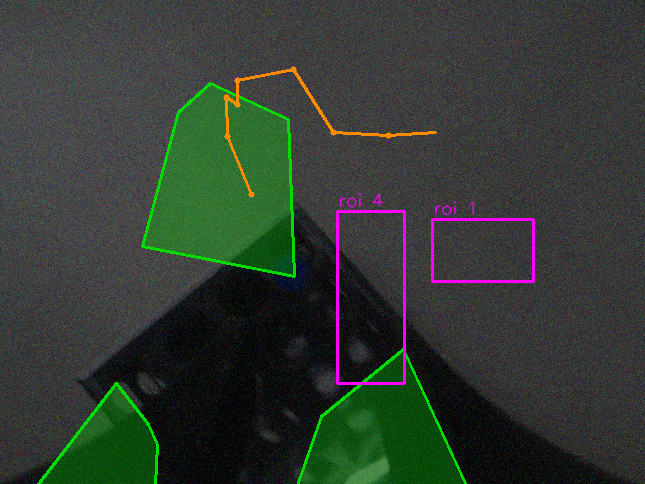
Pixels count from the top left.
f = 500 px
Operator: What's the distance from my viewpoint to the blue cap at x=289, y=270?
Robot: Around 16.7 cm.
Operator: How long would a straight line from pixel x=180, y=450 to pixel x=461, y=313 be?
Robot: ~24.1 cm
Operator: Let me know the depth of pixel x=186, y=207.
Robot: About 28.2 cm from the camera.
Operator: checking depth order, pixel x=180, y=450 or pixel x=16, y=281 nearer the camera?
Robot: Closer: pixel x=180, y=450
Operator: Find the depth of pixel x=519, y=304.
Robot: Approximately 28.7 cm.
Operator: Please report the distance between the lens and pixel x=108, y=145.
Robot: 28.6 cm, roughly.
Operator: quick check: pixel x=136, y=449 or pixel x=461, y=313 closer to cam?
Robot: Going with pixel x=136, y=449.
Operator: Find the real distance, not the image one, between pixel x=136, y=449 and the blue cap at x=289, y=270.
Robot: About 10.3 cm, straight-line.
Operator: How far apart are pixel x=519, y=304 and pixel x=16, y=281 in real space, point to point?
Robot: Roughly 27.9 cm in a straight line.
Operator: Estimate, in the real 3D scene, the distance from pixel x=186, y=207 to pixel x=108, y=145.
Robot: About 5.8 cm.
